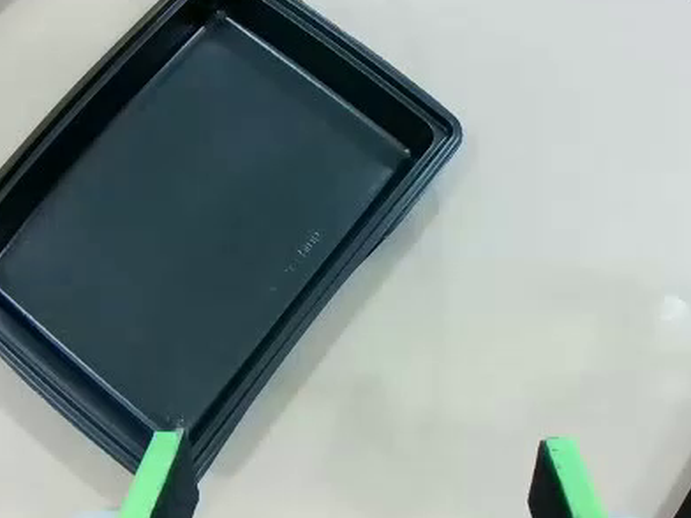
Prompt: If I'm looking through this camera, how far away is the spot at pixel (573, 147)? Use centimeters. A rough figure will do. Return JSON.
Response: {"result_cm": 30}

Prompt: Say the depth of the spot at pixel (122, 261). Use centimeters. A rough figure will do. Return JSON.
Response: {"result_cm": 25}

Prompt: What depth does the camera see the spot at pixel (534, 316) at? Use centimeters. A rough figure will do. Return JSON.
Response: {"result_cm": 28}

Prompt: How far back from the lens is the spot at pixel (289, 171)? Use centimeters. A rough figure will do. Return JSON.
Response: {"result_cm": 27}

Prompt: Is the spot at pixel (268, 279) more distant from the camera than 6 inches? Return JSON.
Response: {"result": true}

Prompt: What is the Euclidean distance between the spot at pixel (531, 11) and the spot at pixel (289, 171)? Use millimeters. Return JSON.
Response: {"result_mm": 159}

